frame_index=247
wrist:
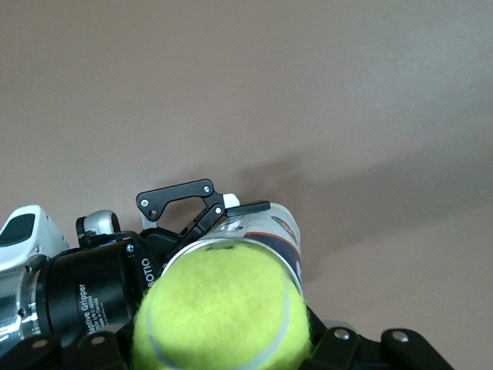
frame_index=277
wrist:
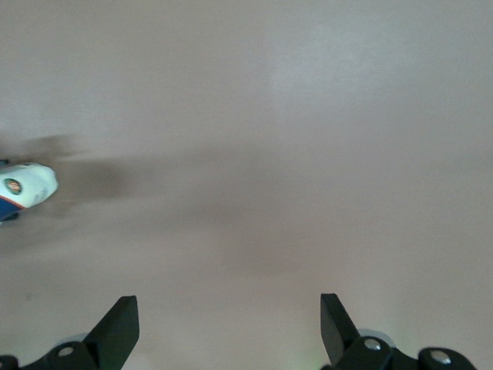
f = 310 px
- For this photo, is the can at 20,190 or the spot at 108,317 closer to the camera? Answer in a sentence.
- Comparing the can at 20,190 with the spot at 108,317, the nearer to the camera is the spot at 108,317.
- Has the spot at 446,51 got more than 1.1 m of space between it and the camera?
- no
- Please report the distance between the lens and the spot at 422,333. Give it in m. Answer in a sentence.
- Measured from the camera, the spot at 422,333 is 0.66 m away.
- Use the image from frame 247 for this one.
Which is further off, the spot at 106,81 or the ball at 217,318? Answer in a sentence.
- Comparing the ball at 217,318 and the spot at 106,81, the more distant object is the spot at 106,81.
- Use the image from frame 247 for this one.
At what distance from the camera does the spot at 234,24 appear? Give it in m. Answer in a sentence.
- The spot at 234,24 lies at roughly 0.35 m from the camera.
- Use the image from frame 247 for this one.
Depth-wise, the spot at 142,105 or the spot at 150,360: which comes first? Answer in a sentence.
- Of the spot at 142,105 and the spot at 150,360, the lower depth value goes to the spot at 150,360.
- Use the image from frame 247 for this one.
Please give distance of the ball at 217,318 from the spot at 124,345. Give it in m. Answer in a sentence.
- distance from the ball at 217,318 to the spot at 124,345 is roughly 0.04 m
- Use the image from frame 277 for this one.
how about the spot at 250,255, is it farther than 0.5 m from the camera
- yes
